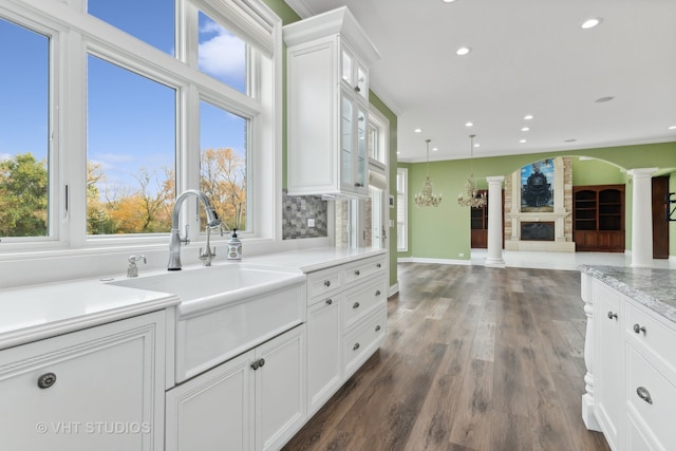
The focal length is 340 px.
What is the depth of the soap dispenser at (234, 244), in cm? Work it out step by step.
Edge pixels: (235, 228), (234, 260)
True size: about 19.1 cm
Size in the image = sqrt((235 - 234)^2 + (260 - 228)^2) = 32 px
Depth = focal length * true size / size in the image = 340 * 19.1 / 32 = 202.9 cm
